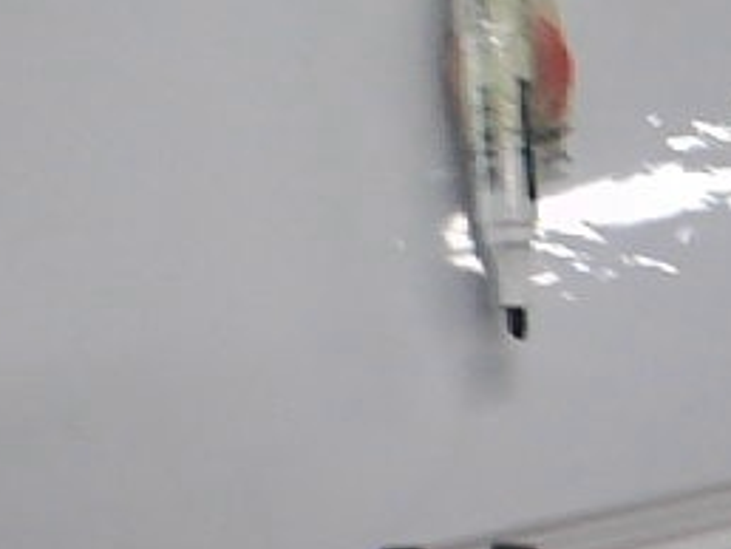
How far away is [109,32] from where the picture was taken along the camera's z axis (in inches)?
13.38

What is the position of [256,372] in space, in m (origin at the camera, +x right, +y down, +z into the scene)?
(-0.026, 0.023, 0.338)

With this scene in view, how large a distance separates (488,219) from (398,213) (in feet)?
0.086

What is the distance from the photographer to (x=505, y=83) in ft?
1.037

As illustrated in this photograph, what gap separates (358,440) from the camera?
33.8 centimetres

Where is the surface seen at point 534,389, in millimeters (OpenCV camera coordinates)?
(41, 28, 338)

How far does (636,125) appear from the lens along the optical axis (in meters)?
0.339

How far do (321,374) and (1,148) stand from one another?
0.306 feet

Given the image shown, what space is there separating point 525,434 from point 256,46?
115 mm

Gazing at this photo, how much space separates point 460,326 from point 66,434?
0.318 ft

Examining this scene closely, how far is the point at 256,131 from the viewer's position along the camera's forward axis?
33.9cm

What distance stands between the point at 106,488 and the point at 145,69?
0.330 feet

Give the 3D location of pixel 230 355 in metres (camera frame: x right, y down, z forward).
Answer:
(-0.032, 0.019, 0.338)

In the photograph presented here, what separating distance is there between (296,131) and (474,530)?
0.348 feet

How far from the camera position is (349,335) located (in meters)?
0.338

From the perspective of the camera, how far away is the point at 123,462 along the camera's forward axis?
1.108 ft

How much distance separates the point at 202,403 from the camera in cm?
33.8

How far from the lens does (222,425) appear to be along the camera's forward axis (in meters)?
0.338
